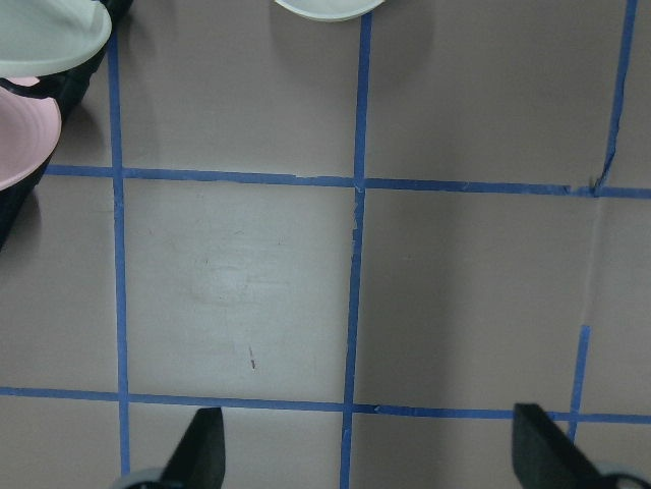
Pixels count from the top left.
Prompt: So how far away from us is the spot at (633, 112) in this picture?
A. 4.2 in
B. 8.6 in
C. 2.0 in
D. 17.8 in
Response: D. 17.8 in

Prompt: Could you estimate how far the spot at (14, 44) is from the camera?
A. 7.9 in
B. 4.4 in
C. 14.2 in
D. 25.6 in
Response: C. 14.2 in

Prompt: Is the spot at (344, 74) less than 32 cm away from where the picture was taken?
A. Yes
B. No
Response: B. No

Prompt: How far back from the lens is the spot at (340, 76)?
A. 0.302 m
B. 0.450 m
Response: B. 0.450 m

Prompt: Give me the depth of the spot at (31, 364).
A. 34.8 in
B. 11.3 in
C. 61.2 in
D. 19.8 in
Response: D. 19.8 in

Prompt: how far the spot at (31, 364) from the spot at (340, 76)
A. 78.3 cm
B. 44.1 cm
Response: B. 44.1 cm

